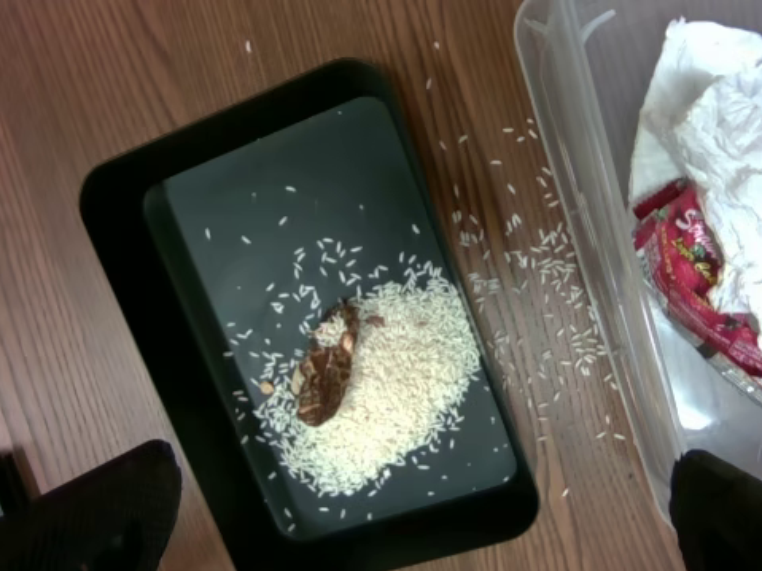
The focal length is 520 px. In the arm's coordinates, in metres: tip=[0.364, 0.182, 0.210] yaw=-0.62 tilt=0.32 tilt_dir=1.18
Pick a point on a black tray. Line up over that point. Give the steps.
Black tray: at (315, 134)
Where the gripper would land: (455, 294)
Gap right in the picture ~ -0.083 m
Gap up in the picture ~ 0.092 m
Picture right, in the arm's axes = (cos(yaw), sin(yaw)) = (cos(-0.62), sin(-0.62)) = (0.814, -0.581)
Picture up, in the arm's axes = (-sin(yaw), cos(yaw)) = (0.581, 0.814)
Move = gap right * picture right + gap up * picture up = -0.083 * (0.814, -0.581) + 0.092 * (0.581, 0.814) = (-0.014, 0.123) m
New position = tip + move = (0.364, 0.182) + (-0.014, 0.123) = (0.350, 0.305) m
Distance to move = sqrt((-0.014)**2 + 0.123**2) = 0.124 m
Lined up already (within 0.02 m)? 0.124 >= 0.02, so no
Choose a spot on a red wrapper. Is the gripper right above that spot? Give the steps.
Red wrapper: at (675, 245)
Where the gripper would land: (455, 294)
Gap right in the picture ~ 0.114 m
Gap up in the picture ~ 0.031 m
Picture right, in the arm's axes = (cos(yaw), sin(yaw)) = (cos(-0.62), sin(-0.62)) = (0.814, -0.581)
Picture up, in the arm's axes = (-sin(yaw), cos(yaw)) = (0.581, 0.814)
Move = gap right * picture right + gap up * picture up = 0.114 * (0.814, -0.581) + 0.031 * (0.581, 0.814) = (0.111, -0.041) m
New position = tip + move = (0.364, 0.182) + (0.111, -0.041) = (0.475, 0.141) m
Distance to move = sqrt(0.111**2 + (-0.041)**2) = 0.118 m
Lined up (within 0.02 m)? 0.118 >= 0.02, so no
